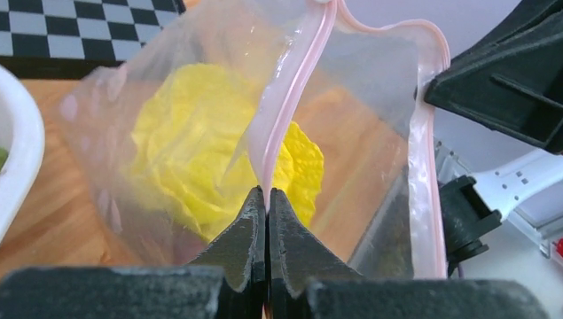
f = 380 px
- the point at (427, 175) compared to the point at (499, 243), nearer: The point at (427, 175)
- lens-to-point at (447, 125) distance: 72.9 centimeters
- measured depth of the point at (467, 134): 71.6 centimeters
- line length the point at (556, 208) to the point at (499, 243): 14.0 centimeters
